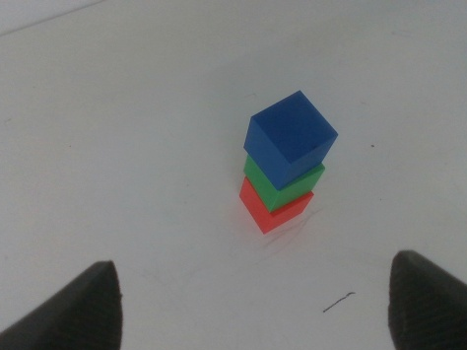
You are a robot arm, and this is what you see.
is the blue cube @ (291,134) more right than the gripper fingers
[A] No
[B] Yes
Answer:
[B] Yes
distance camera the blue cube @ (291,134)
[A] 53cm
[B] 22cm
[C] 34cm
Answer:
[C] 34cm
